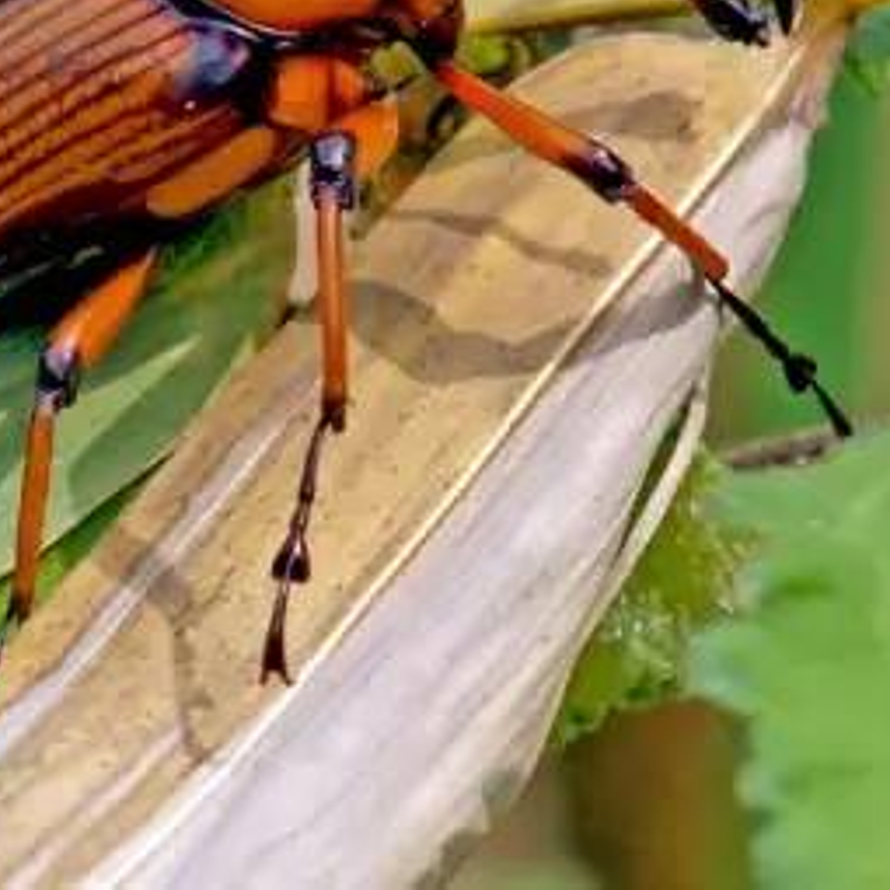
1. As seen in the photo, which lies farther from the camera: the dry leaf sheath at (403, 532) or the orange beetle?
The orange beetle.
